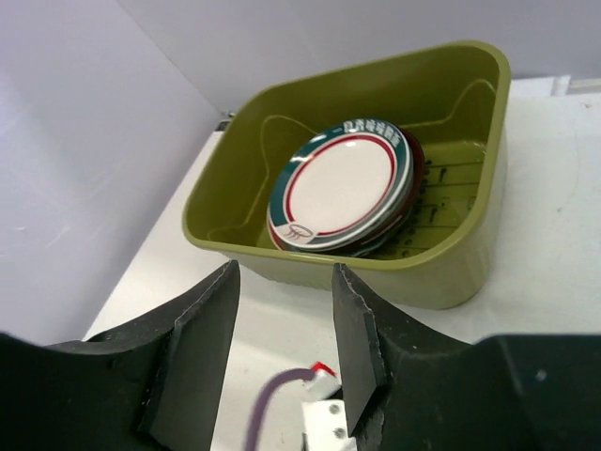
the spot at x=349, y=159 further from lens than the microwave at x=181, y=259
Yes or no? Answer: not in this picture
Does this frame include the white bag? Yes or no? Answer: no
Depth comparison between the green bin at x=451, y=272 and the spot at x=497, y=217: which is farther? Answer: the spot at x=497, y=217
